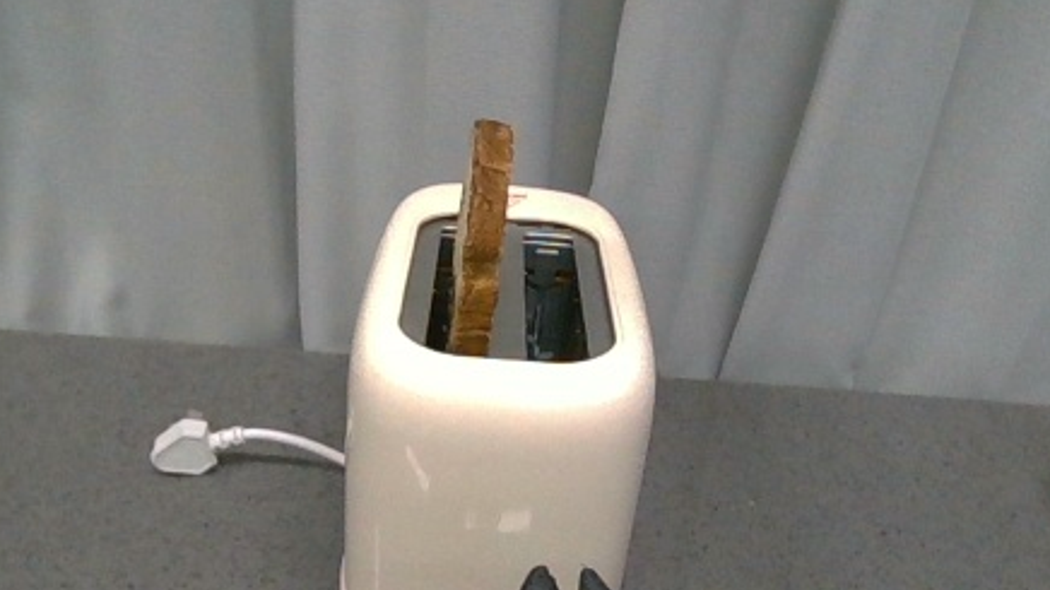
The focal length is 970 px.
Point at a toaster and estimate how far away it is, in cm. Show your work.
Location: (492, 468)
Edge pixels: (348, 421), (646, 438)
Apparent span = √((646 - 348)² + (438 - 421)²) = 298 px
Actual span ≈ 12.1 cm
Depth = focal length · actual span / apparent span = 970 · 12.1 / 298 = 39.4 cm
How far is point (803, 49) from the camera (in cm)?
57.3
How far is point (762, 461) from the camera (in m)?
0.62
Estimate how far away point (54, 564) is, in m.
0.50
